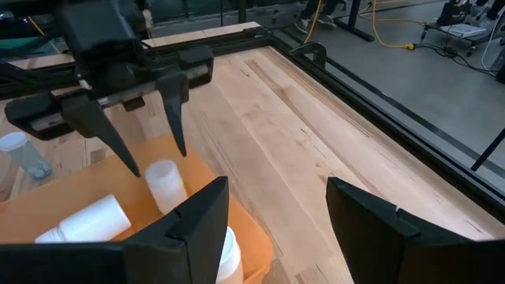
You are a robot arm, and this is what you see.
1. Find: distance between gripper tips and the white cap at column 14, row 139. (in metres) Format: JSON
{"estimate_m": 0.348}
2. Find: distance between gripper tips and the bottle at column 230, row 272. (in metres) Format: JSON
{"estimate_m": 0.109}
